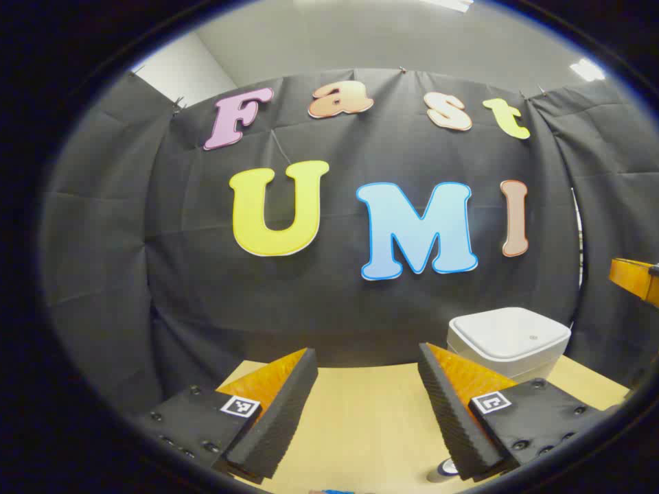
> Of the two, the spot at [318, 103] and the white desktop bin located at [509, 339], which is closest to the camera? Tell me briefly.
The white desktop bin located at [509, 339], by the look of it.
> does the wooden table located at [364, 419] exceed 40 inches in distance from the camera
No
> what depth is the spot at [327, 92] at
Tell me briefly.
About 24.8 inches from the camera.
